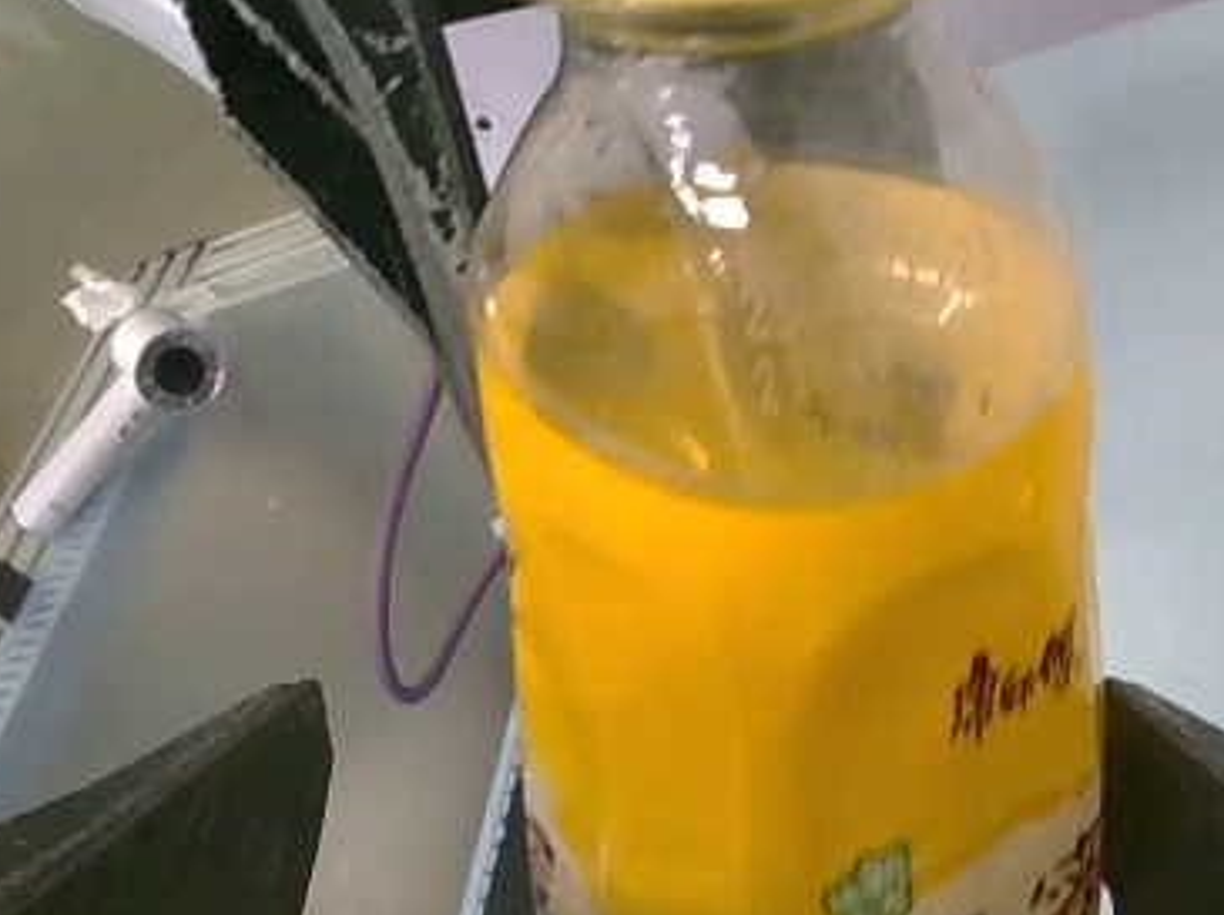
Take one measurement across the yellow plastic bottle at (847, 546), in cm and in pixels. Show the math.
Physical size ≈ 4.4 cm
Endpoints: (514, 556), (1087, 539)
Size in pixels = √((1087 - 514)² + (556 - 539)²) = 573 px
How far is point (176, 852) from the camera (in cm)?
10.6
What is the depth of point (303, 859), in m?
0.139
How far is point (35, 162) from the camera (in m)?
1.251
